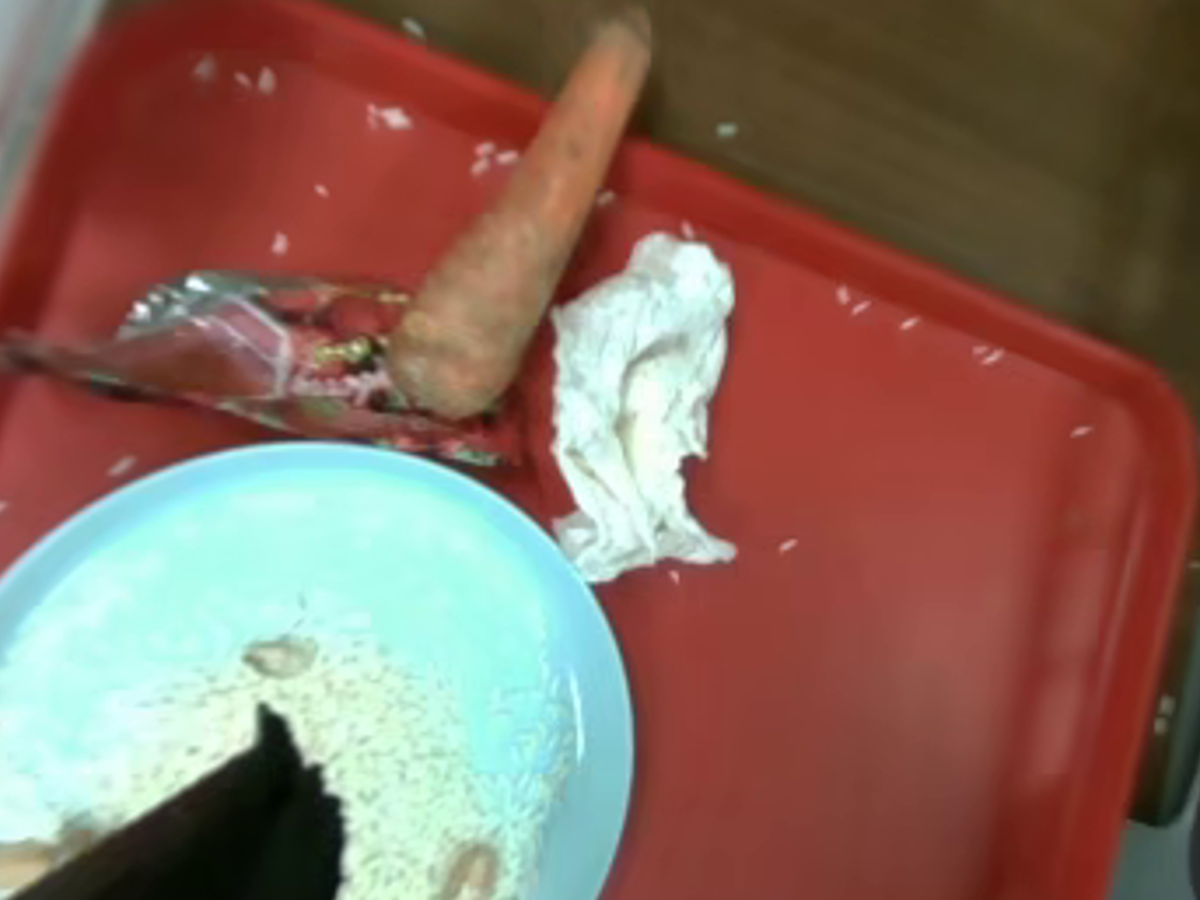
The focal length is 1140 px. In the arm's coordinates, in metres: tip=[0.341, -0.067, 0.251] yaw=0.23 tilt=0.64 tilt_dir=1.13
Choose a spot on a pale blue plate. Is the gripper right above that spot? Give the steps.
Pale blue plate: pixel (285, 520)
Where the gripper would land: (390, 538)
Error right in the picture ≈ -0.027 m
Error up in the picture ≈ 0.005 m
Picture right, in the arm's axes = (cos(yaw), sin(yaw)) = (cos(0.23), sin(0.23)) = (0.974, 0.228)
Picture up, in the arm's axes = (-sin(yaw), cos(yaw)) = (-0.228, 0.974)
Move = error right × picture right + error up × picture up = -0.027 × (0.974, 0.228) + 0.005 × (-0.228, 0.974) = (-0.027, -0.001) m
Goal = tip + move = (0.341, -0.067) + (-0.027, -0.001) = (0.314, -0.068) m
Length of the move = √((-0.027)² + (-0.001)²) = 0.027 m
Lined up (within 0.02 m)? 0.027 ≥ 0.02, so no
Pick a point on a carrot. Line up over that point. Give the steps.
Carrot: pixel (488, 292)
Where the gripper would land: (390, 538)
Error right in the picture ≈ 0.021 m
Error up in the picture ≈ 0.068 m
Picture right, in the arm's axes = (cos(yaw), sin(yaw)) = (cos(0.23), sin(0.23)) = (0.974, 0.228)
Picture up, in the arm's axes = (-sin(yaw), cos(yaw)) = (-0.228, 0.974)
Move = error right × picture right + error up × picture up = 0.021 × (0.974, 0.228) + 0.068 × (-0.228, 0.974) = (0.005, 0.071) m
Goal = tip + move = (0.341, -0.067) + (0.005, 0.071) = (0.346, 0.004) m
Length of the move = √(0.005² + 0.071²) = 0.071 m
Lined up before the move (within 0.02 m)? 0.071 ≥ 0.02, so no
